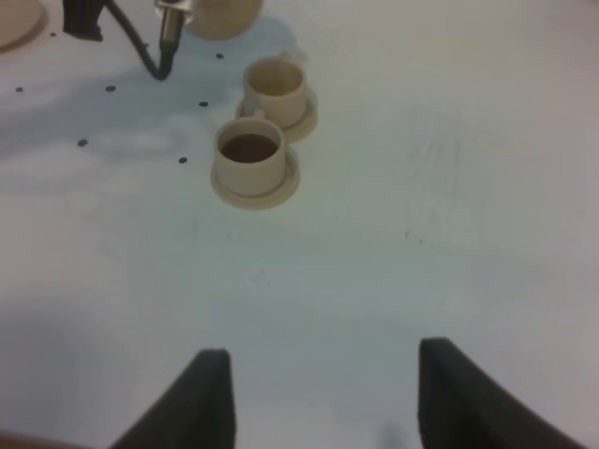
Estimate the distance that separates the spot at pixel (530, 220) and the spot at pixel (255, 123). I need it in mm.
225 millimeters
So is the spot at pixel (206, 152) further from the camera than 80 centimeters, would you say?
no
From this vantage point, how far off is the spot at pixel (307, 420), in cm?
34.9 centimeters
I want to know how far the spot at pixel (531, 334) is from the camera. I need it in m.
0.383 meters
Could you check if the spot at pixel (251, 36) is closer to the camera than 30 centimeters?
no
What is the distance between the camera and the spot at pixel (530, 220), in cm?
44.6 centimeters
